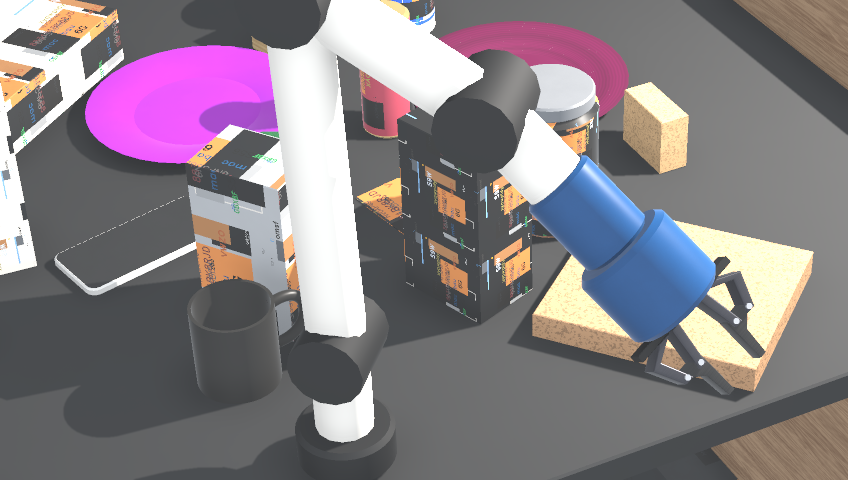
What depth does the camera see the plate near (182,101) at? Reply in plain English.
=> The plate near (182,101) sits 6.5 feet from the camera.
Of the mug near (239,352) and the spot at (835,18), which has the smaller depth? Reply in plain English.
=> Between the spot at (835,18) and the mug near (239,352), the nearer to the camera turns out to be the mug near (239,352).
What's the distance between the plate near (182,101) and the box near (460,227)? Reply in plain English.
=> The plate near (182,101) and the box near (460,227) are 1.6 feet apart.
Check whether the distance from the camera to the box near (460,227) is below 3 feet. Return a boolean.
=> False
For this image, determine the depth of the spot at (126,249). Reply in plain English.
=> From where the picture was taken, the spot at (126,249) is about 5.8 feet away.
Tell me the distance from the viewpoint to the spot at (228,458). Reply in plain English.
=> In camera coordinates, the spot at (228,458) has a depth of 5.0 feet.
